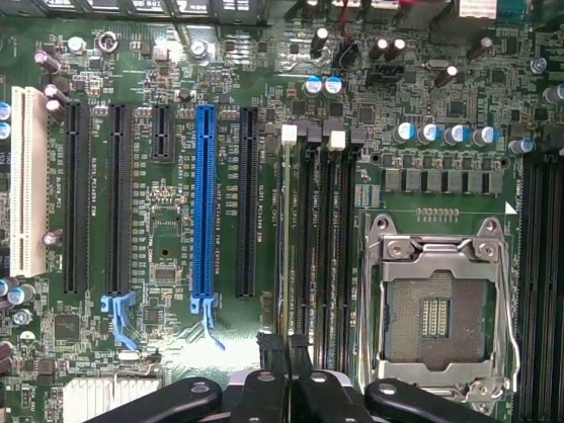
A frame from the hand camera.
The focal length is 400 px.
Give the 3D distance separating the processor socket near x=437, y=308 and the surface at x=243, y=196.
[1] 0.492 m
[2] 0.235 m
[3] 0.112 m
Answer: 3
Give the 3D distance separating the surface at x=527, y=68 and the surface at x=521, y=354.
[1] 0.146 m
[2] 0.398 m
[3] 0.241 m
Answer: 1
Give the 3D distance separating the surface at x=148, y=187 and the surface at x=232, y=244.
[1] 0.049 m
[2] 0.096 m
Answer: 1
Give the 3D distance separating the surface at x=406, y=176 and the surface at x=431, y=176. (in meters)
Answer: 0.013 m.
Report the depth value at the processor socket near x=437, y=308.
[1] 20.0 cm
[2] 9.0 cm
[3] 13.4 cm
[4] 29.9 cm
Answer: 1
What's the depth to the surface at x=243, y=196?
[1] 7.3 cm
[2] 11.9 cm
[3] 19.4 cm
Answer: 3
